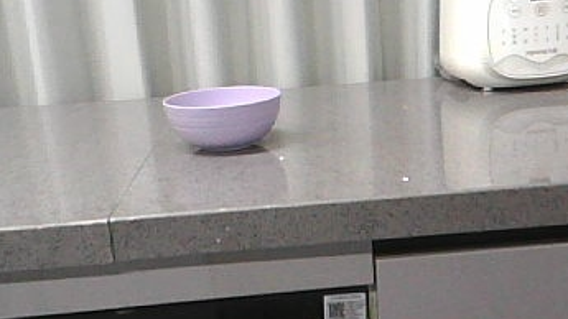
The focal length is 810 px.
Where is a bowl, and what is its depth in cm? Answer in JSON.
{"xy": [214, 119], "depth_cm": 85.9}
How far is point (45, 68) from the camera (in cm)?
128.2
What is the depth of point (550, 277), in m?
0.762
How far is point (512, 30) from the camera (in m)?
1.096
